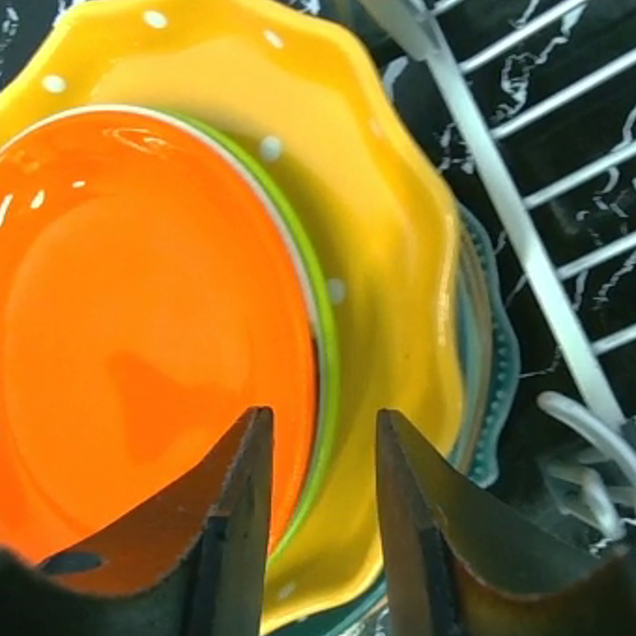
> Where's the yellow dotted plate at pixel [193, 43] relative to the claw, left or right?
left
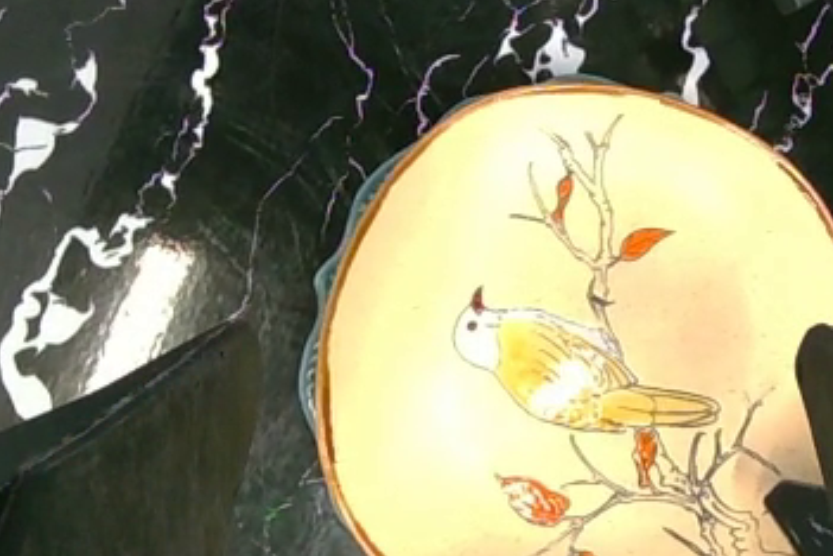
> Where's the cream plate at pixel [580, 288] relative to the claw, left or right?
right
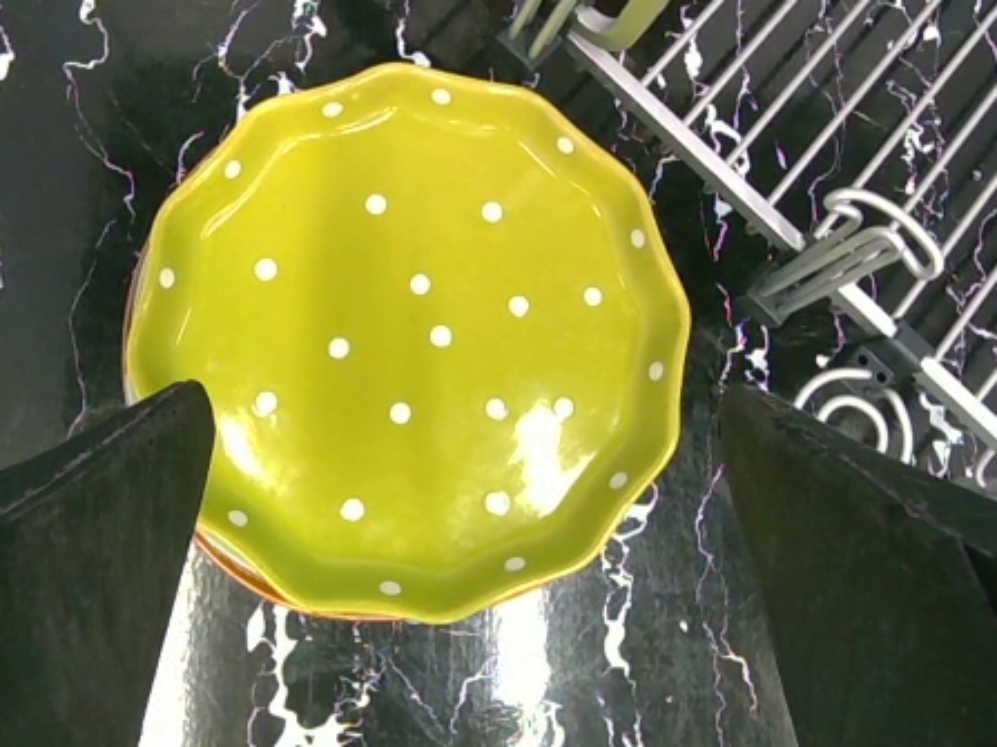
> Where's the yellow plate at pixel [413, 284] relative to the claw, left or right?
left
